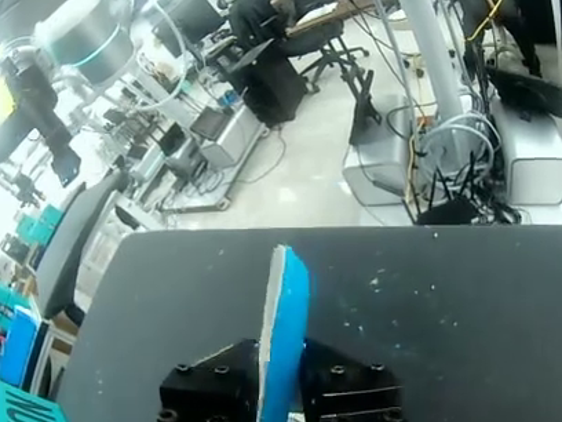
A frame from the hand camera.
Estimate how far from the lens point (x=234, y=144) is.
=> 1.93 m
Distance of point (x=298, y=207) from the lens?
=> 1.46 m
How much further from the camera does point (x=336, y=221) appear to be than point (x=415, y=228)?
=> 1.05 m
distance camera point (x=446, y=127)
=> 0.72 m
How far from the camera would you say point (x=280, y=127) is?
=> 2.15 m
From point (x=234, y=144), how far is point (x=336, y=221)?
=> 1.00 m
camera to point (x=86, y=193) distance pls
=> 1.51 m
